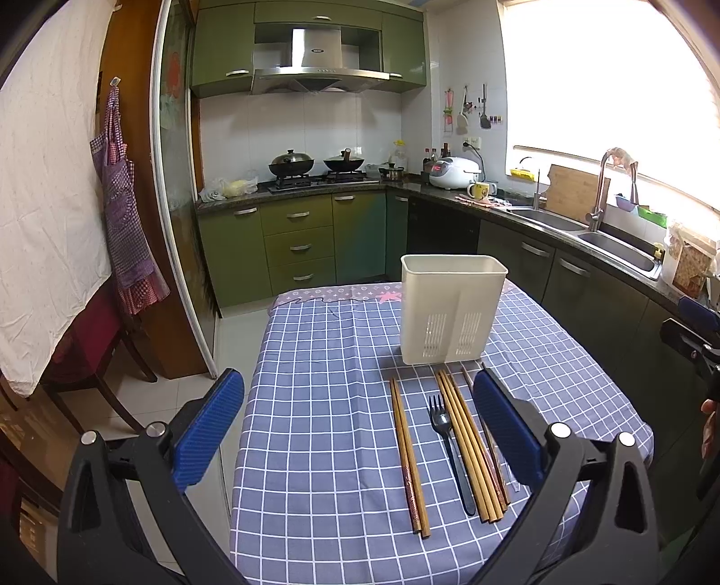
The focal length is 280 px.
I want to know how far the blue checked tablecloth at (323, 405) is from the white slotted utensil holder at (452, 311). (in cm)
21 cm

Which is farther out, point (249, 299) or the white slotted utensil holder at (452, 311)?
Point (249, 299)

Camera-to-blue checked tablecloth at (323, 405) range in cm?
35 cm

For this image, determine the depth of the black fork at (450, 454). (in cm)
27 cm

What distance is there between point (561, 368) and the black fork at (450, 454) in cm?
27 cm

